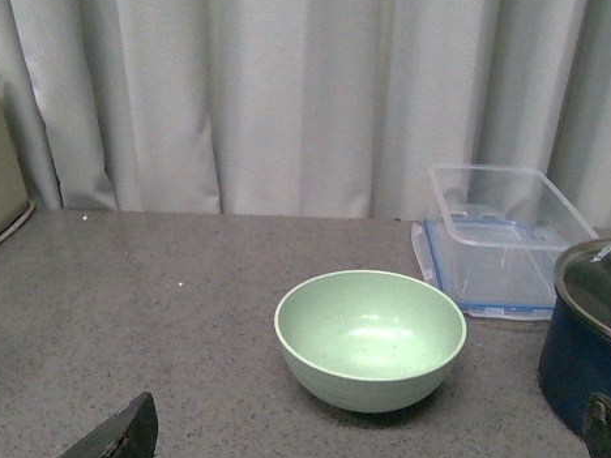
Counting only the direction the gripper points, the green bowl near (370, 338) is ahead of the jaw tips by 27.4 cm.
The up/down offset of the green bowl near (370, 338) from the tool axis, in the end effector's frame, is 17.9 cm down.
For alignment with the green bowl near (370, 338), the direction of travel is right.
